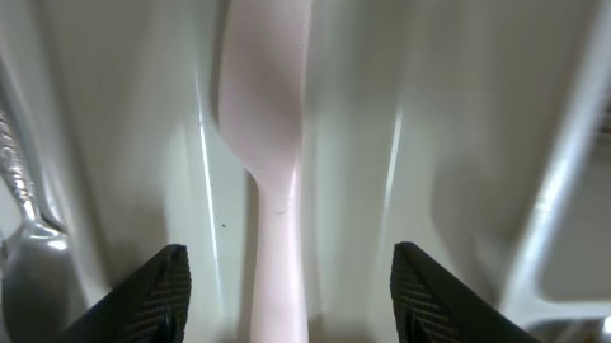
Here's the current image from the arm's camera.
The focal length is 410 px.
end effector to the spoon at pixel 40,238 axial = 2.8 cm
the spoon at pixel 40,238 L/R = Left
